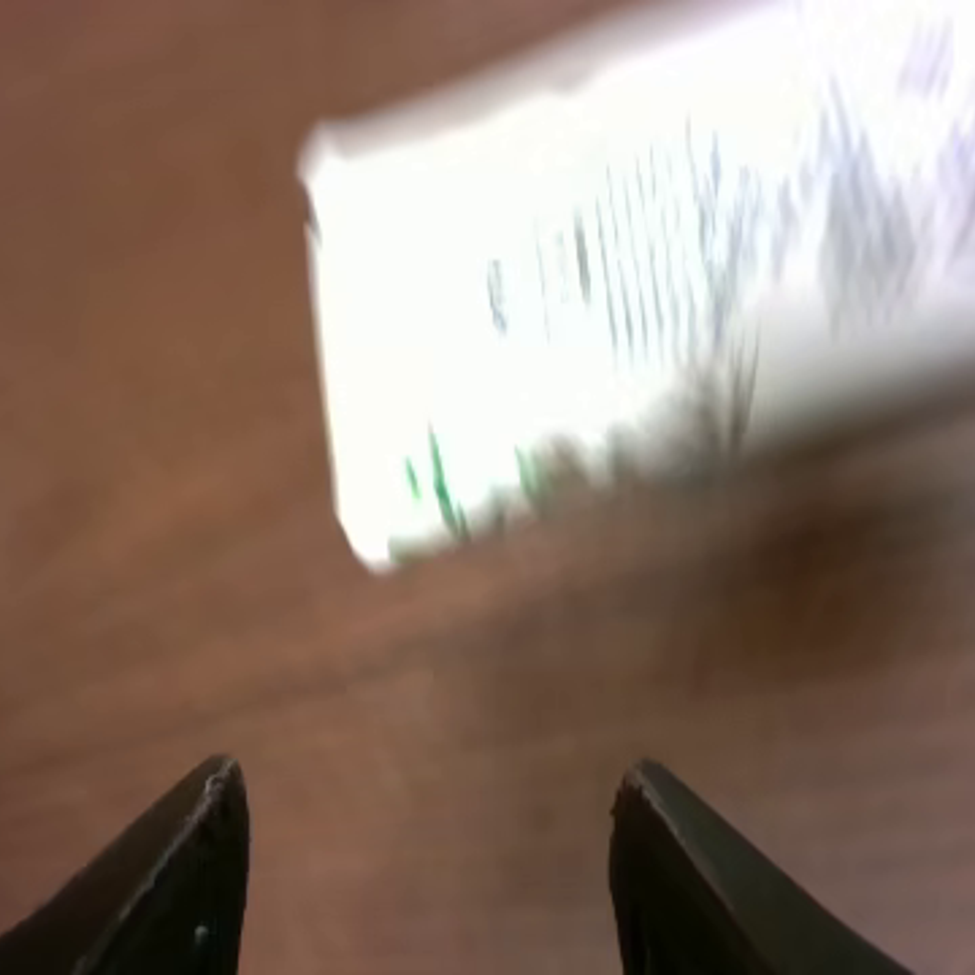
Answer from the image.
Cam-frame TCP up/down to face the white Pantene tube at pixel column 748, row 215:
up
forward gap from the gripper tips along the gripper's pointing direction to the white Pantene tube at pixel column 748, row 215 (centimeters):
8
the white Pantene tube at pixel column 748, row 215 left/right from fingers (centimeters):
5 to the right
